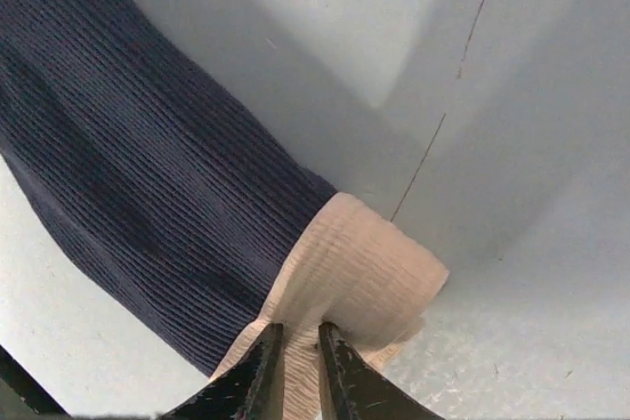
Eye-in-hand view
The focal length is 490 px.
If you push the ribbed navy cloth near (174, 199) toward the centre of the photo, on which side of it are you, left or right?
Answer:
left
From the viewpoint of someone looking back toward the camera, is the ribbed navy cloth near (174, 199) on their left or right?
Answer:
right
